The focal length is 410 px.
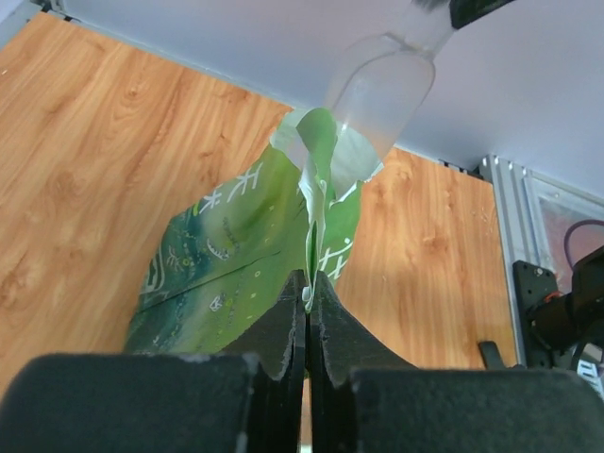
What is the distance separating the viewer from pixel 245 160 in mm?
525

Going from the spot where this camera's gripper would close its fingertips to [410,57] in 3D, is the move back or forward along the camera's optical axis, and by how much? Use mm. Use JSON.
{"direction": "forward", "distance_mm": 77}

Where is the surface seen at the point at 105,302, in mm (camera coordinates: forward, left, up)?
(385, 184, -71)

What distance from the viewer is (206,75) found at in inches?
22.85

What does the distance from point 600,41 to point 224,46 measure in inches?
20.41

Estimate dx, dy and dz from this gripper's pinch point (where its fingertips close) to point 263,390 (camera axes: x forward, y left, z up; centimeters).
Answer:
(-11.0, 0.6, 0.3)

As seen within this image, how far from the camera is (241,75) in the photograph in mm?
642

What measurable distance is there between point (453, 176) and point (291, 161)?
1.557ft

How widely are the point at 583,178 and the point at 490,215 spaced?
0.819ft

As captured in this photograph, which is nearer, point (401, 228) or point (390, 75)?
point (390, 75)

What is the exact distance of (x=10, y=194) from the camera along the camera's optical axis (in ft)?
1.336

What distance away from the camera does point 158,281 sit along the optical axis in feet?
1.063

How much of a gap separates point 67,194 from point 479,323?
0.505 metres

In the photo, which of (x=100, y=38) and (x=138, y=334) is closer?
(x=138, y=334)

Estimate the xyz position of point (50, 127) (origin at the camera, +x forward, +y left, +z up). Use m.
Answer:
(0.459, 0.281, 0.110)

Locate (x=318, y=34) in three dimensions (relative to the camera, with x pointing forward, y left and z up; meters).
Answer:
(0.575, -0.024, 0.271)

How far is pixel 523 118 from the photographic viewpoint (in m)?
0.643

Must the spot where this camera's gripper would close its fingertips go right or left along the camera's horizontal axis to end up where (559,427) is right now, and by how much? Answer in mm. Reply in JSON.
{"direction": "right", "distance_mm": 17}

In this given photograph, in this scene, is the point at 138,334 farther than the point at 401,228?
No

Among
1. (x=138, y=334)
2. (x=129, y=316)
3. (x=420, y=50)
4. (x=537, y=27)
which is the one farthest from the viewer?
(x=537, y=27)

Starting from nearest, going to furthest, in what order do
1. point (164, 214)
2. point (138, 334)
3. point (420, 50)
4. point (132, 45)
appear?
point (420, 50), point (138, 334), point (164, 214), point (132, 45)

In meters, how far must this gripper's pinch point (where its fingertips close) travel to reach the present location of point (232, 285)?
0.104

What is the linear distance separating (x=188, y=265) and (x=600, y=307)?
1.404 ft

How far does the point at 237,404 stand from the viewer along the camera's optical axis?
3.1 cm

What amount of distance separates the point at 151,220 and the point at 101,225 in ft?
0.160

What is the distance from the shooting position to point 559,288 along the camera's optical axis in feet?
1.907

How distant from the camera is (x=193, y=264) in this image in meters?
0.297
